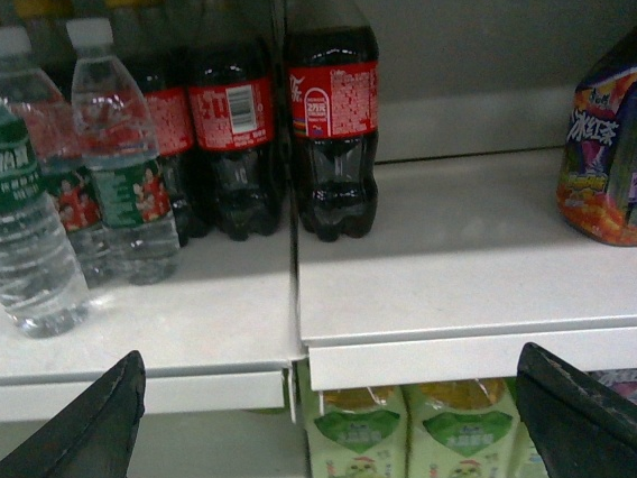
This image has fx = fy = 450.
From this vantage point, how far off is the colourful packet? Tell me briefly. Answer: I'd say 36.7 cm.
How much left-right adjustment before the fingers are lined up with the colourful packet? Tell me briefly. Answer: 24.6 cm to the right or so.
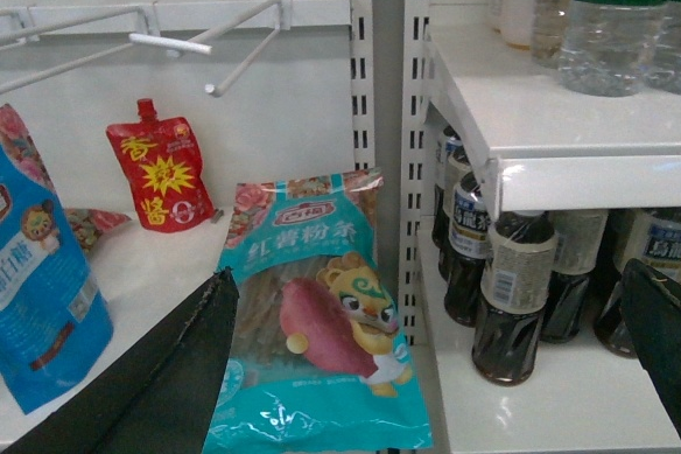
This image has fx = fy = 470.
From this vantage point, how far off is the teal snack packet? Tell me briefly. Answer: I'd say 39.6 cm.
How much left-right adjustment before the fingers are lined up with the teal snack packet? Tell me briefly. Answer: 6.5 cm to the left or so.
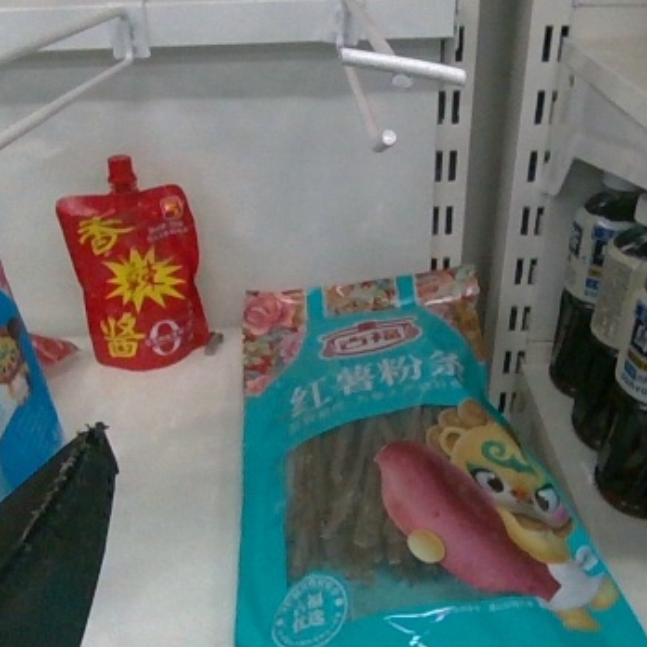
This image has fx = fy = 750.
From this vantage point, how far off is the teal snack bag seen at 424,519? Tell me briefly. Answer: I'd say 40.2 cm.
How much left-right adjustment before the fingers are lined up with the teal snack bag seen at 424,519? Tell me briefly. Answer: 3.5 cm to the right or so.
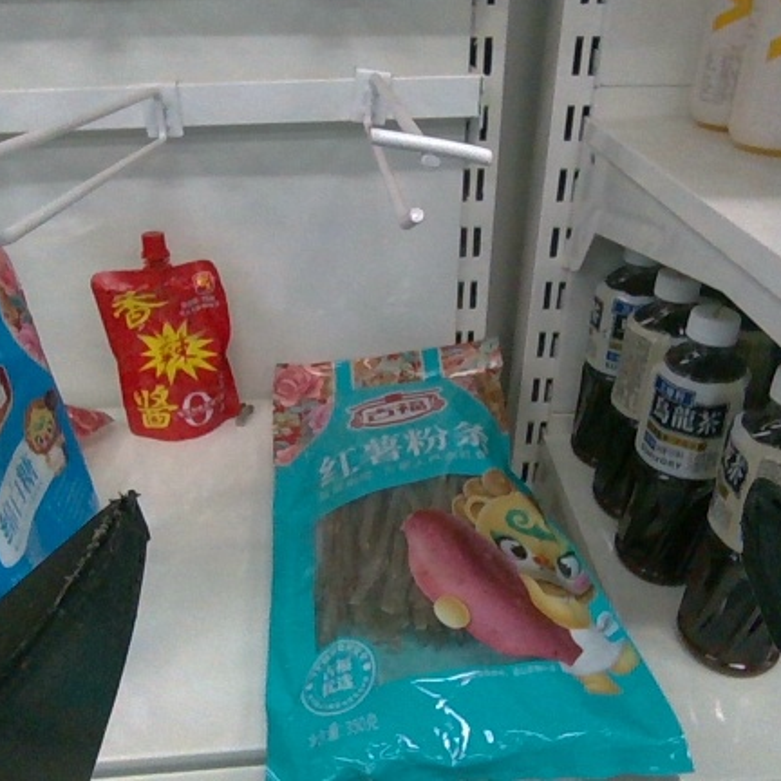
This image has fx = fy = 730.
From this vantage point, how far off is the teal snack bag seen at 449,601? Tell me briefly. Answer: I'd say 39.3 cm.
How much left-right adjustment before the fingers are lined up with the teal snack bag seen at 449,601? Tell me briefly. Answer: 3.4 cm to the right or so.
